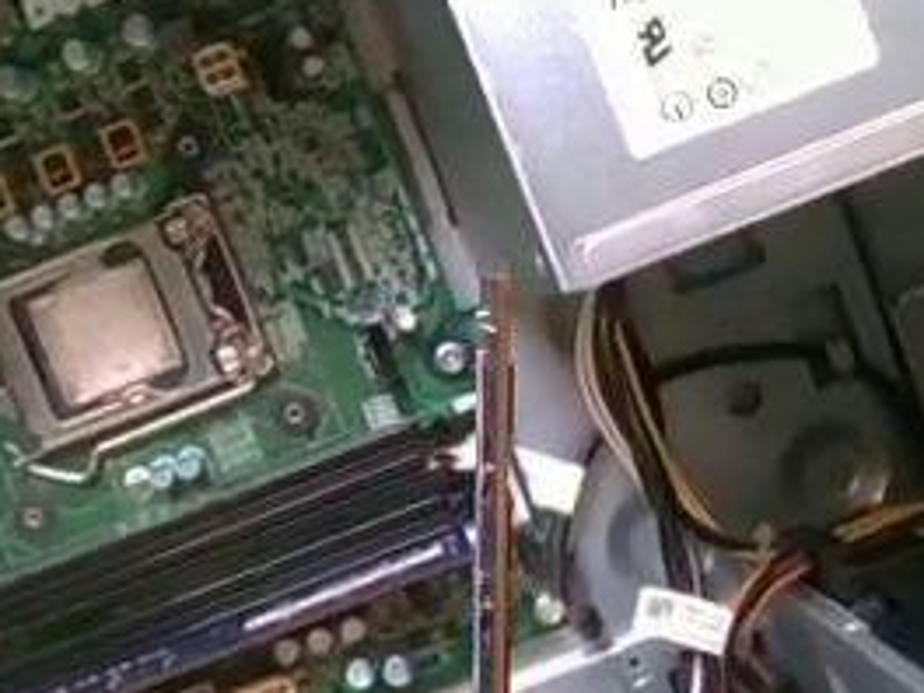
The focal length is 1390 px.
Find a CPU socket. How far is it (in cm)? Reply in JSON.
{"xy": [124, 337], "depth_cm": 36.0}
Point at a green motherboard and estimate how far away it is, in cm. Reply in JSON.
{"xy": [22, 243], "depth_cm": 36.1}
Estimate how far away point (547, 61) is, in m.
0.219
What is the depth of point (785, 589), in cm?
33.3
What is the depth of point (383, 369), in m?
0.364
